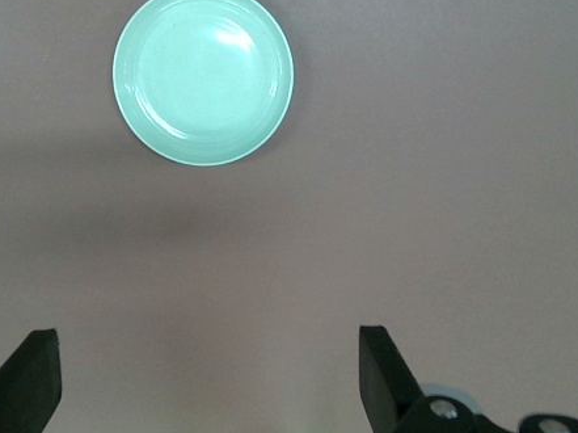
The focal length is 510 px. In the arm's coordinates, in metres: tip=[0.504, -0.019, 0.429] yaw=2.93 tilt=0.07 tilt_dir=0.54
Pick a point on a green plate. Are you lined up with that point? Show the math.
Green plate: at (201, 75)
Going straight down, the gripper lands at: (249, 143)
Error right in the image ≈ -0.054 m
Error up in the image ≈ 0.076 m
Image right, in the arm's axes = (cos(yaw), sin(yaw)) = (cos(2.93), sin(2.93)) = (-0.978, 0.210)
Image up, in the arm's axes = (-sin(yaw), cos(yaw)) = (-0.210, -0.978)
Move = error right · image right + error up · image up = -0.054 · (-0.978, 0.210) + 0.076 · (-0.210, -0.978) = (0.037, -0.086) m
Goal = tip + move = (0.504, -0.019) + (0.037, -0.086) = (0.541, -0.105) m
Length of the move = √(0.037² + (-0.086)²) = 0.094 m
Lined up (within 0.02 m)? 0.094 ≥ 0.02, so no
